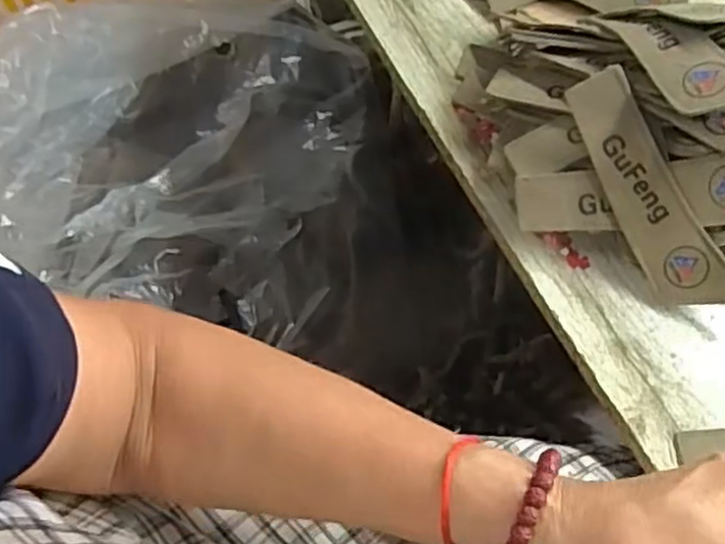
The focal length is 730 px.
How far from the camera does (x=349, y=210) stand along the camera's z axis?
870mm

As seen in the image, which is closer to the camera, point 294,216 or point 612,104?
point 612,104

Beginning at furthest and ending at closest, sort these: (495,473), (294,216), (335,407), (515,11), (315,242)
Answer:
(315,242) > (294,216) > (515,11) > (335,407) > (495,473)

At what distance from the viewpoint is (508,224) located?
1.598 feet

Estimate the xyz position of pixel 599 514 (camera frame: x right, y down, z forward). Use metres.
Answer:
(0.085, 0.087, 0.252)

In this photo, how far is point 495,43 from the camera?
0.564m

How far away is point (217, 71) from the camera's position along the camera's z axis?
36.77 inches

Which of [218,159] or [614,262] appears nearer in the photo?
[614,262]

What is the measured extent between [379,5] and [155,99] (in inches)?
16.42

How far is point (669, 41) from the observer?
41.9 centimetres

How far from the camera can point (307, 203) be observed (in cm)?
81.2

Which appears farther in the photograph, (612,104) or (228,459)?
(612,104)

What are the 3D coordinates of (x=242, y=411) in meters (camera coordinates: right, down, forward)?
(-0.049, 0.059, 0.310)

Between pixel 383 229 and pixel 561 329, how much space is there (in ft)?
1.510

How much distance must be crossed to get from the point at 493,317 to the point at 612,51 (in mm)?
486

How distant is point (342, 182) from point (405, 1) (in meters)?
0.294

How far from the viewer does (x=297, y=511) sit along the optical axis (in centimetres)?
31.5

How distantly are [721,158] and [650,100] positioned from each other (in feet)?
0.176

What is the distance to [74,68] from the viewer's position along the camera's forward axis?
0.922 meters

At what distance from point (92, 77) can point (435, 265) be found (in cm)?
46.0

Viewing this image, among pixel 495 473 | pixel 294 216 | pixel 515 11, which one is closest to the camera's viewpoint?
pixel 495 473

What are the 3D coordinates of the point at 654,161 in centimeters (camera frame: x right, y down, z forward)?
(17.3, -6.5, 42.3)

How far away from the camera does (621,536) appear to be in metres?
0.244
